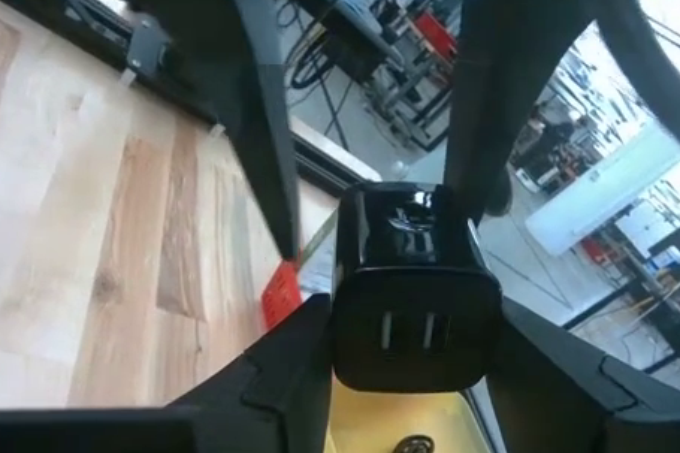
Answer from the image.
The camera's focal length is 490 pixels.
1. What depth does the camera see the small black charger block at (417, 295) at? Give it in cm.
9.1
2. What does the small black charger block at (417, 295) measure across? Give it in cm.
3.1
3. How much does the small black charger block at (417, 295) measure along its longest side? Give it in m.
0.047
